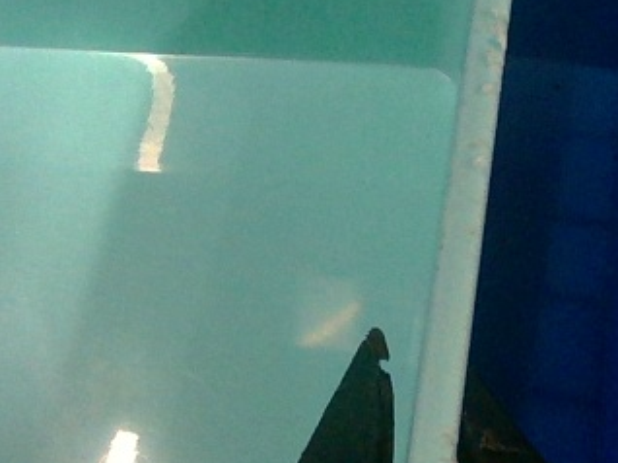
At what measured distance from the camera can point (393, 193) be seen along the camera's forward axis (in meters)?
0.174

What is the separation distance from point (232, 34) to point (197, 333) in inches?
2.78

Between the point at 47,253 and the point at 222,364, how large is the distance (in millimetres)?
51

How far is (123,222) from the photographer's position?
0.608ft

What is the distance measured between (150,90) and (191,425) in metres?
0.082

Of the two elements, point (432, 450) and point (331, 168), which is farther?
point (331, 168)

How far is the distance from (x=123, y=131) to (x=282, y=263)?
0.176 ft

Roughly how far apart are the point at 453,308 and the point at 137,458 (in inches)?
4.27

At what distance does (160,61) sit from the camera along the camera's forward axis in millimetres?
196

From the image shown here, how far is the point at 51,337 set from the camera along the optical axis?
180 mm

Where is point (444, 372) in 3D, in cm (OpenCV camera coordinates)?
(1.4, 1.4, 7.8)

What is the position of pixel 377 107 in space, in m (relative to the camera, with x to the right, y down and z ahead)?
(0.016, -0.029, 0.181)

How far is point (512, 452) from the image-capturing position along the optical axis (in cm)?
7.8

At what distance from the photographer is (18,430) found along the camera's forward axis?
17.5cm

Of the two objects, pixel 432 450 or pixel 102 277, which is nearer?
pixel 432 450

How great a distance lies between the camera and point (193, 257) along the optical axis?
0.180 m

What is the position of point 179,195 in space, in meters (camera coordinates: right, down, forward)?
(-0.030, -0.009, 0.184)

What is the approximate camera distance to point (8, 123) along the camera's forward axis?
198 mm

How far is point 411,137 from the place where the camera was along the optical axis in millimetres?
184
